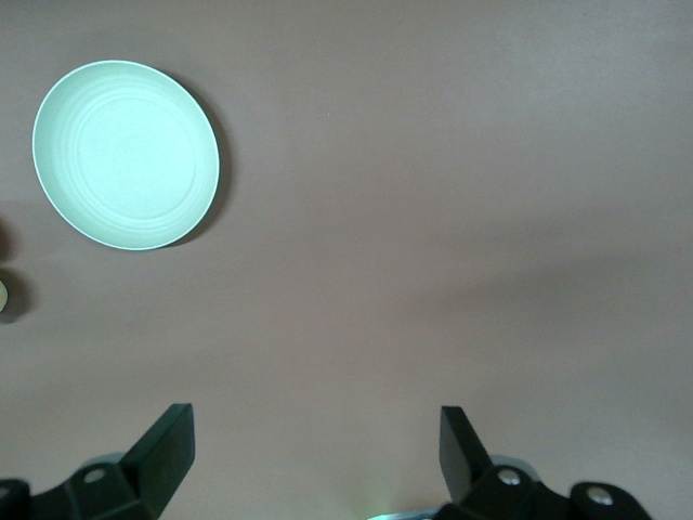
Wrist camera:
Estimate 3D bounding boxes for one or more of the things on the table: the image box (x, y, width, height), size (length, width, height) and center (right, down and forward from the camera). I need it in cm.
mint green plate: [32, 61, 187, 189], [22.1, 21.4, 2.5], [-27.3, -12.7, 52.5] cm

